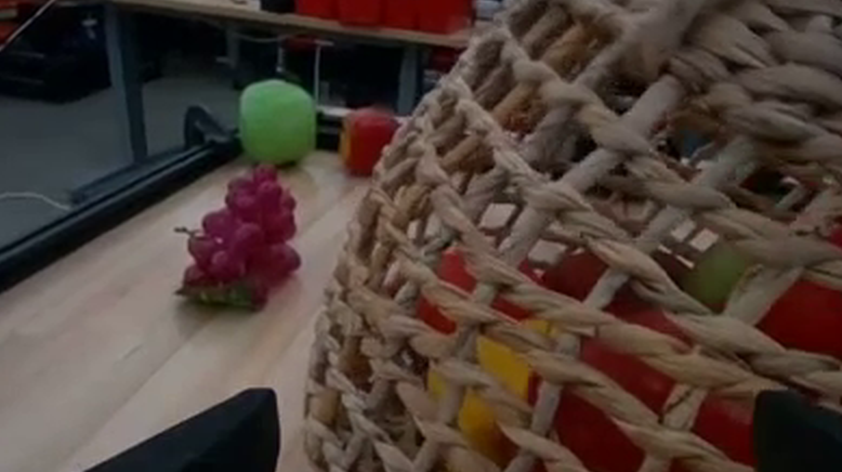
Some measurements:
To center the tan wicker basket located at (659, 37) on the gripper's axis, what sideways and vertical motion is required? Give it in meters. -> right: 0.031 m / up: 0.058 m
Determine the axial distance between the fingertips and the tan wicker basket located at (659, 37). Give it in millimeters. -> ~63 mm
